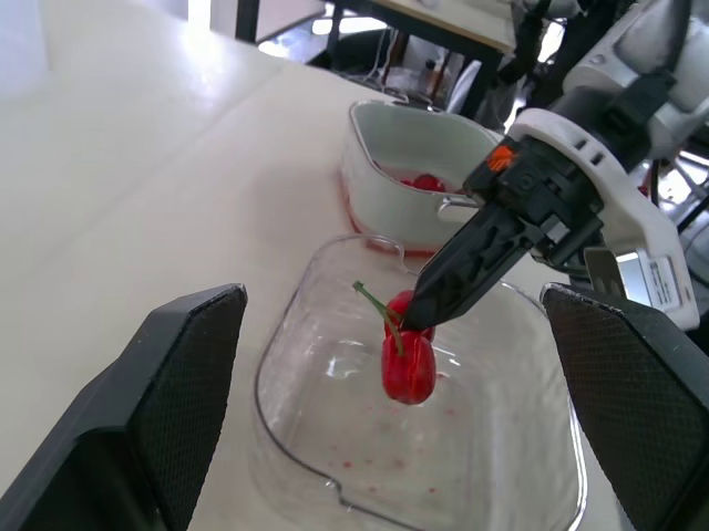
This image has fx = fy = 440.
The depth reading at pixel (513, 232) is 18.9 cm.
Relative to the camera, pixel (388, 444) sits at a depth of 24.6 cm.
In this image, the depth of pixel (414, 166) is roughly 46.6 cm.
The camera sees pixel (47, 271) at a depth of 27.4 cm.
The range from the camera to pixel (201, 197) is 36.3 cm.
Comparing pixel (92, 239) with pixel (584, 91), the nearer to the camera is pixel (584, 91).
